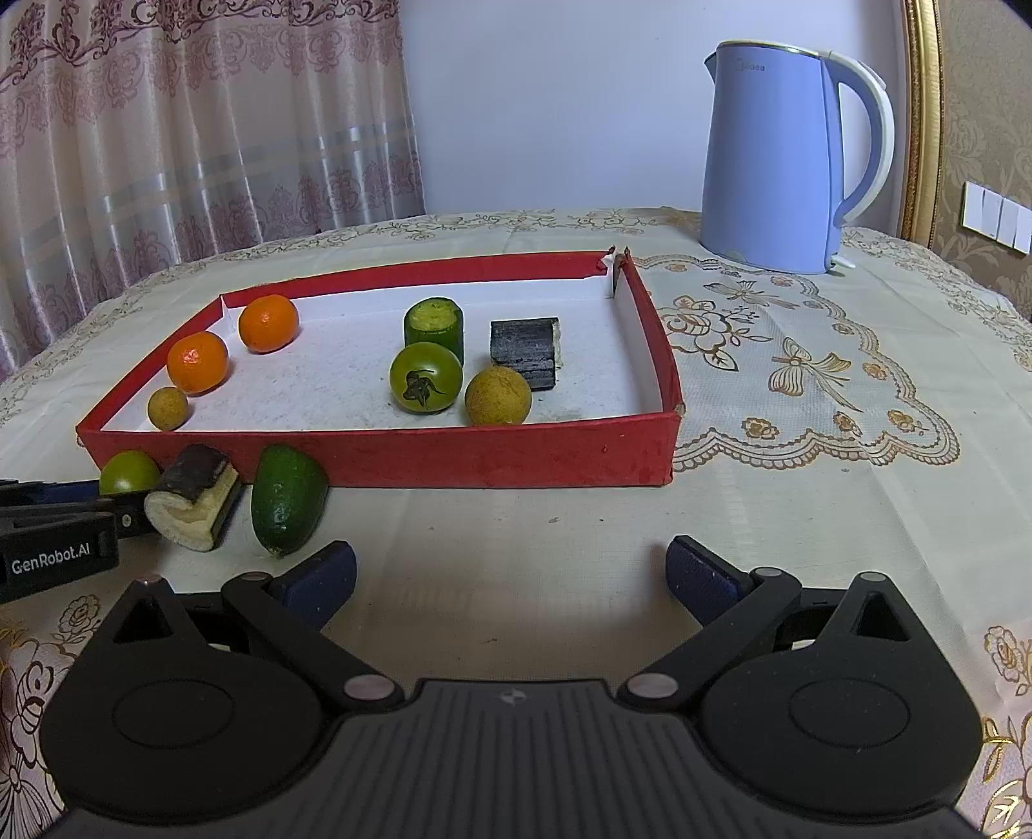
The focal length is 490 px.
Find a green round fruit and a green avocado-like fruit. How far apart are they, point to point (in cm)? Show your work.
Green round fruit: pixel (424, 371), depth ≈ 21.4 cm
Green avocado-like fruit: pixel (291, 485), depth ≈ 16.4 cm
Difference in the image plane ≈ 6.2 cm
Depth difference = 21.4 - 16.4 = 5.0 cm
Straight-line distance = √(difference in the image plane² + depth difference²) = √(6.2² + 5.0²) = 8.0 cm
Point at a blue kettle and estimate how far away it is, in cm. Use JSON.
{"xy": [775, 211], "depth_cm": 36.7}
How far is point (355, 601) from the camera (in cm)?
15.0
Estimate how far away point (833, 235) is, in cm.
36.5
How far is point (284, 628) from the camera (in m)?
0.068
